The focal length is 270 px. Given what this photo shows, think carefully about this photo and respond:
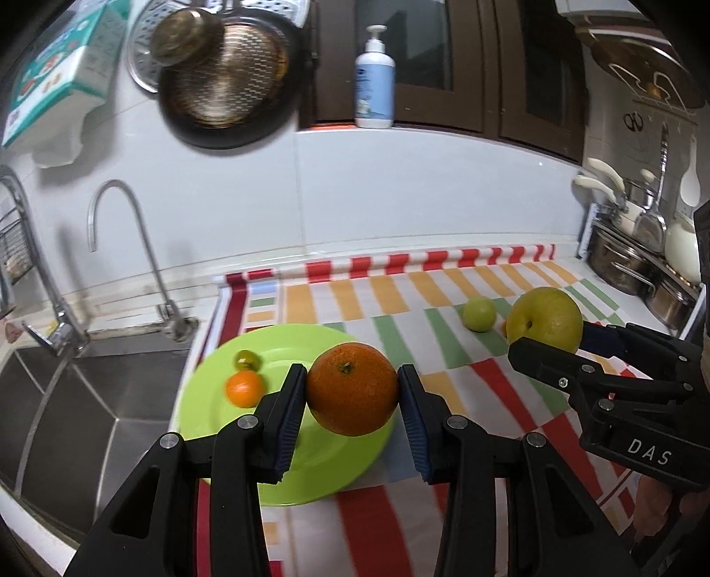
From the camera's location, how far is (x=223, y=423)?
9.08 inches

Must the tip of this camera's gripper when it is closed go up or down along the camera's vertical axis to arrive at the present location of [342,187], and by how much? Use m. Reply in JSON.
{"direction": "up", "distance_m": 0.213}

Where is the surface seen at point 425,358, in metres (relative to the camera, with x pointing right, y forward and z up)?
(0.088, 0.313, -0.068)

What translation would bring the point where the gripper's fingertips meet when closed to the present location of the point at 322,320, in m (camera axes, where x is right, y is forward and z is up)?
(-0.040, 0.246, 0.009)

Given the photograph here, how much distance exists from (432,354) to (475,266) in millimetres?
271

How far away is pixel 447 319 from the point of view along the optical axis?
0.373 meters

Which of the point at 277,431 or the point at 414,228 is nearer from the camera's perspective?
the point at 277,431

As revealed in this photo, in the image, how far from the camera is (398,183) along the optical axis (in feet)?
1.347

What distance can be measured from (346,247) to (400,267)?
0.333ft

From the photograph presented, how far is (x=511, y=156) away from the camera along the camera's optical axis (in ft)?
1.330

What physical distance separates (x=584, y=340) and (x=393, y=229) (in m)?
0.369

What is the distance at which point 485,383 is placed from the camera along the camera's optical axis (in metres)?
0.274

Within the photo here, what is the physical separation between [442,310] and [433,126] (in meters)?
0.345

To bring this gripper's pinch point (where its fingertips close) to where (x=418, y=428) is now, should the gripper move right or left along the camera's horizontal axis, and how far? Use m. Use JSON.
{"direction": "right", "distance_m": 0.022}

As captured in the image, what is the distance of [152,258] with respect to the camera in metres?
0.298

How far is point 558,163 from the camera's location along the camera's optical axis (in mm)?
423

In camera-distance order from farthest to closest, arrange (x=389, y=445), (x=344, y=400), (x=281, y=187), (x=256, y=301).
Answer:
1. (x=256, y=301)
2. (x=281, y=187)
3. (x=389, y=445)
4. (x=344, y=400)

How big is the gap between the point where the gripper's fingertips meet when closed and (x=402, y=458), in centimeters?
13.9

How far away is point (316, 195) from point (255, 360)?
0.261 m

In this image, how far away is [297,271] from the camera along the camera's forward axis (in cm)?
43.4

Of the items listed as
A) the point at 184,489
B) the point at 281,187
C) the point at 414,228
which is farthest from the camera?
the point at 414,228

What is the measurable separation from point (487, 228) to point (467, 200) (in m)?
0.084

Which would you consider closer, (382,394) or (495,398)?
(382,394)

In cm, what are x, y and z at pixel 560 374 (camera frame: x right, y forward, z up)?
(9.9, 9.8, -3.5)

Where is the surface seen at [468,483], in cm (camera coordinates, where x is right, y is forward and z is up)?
(2.8, 5.1, -4.4)

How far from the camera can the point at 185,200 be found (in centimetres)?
35.1

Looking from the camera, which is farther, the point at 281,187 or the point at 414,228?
the point at 414,228
